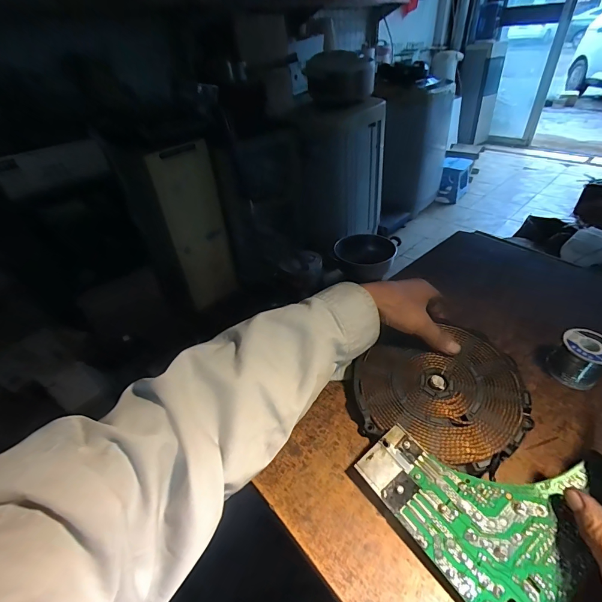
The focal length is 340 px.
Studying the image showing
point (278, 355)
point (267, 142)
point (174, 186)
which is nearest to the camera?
point (278, 355)

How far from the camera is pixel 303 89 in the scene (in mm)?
2175

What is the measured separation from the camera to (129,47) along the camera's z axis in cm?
156.8

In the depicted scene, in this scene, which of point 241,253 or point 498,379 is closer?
point 498,379

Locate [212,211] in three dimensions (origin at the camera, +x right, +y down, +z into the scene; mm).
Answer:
(-399, -404, 1542)

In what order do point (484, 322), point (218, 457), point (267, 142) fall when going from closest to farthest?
point (218, 457) < point (484, 322) < point (267, 142)

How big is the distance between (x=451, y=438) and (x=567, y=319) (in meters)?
0.286

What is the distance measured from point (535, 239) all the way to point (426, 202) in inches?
33.76

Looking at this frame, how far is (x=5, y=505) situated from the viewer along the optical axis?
190 millimetres

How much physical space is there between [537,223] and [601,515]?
224.3 centimetres

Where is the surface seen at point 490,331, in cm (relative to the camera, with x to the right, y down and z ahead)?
(26.5, 4.2, 47.8)

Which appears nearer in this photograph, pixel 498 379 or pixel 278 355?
pixel 278 355

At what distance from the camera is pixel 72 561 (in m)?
0.194

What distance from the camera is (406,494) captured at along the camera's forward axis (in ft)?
1.007

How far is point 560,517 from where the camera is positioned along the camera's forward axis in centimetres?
27.0

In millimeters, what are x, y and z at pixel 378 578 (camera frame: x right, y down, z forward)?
(64, 227, 280)

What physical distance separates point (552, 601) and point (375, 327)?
250 millimetres

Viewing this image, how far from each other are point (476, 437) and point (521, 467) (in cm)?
5.1

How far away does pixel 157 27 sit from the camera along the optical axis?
62.30 inches

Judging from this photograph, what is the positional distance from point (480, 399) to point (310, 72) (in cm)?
188.5

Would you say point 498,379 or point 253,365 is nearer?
point 253,365

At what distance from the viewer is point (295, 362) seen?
0.325 metres

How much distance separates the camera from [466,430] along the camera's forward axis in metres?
0.353
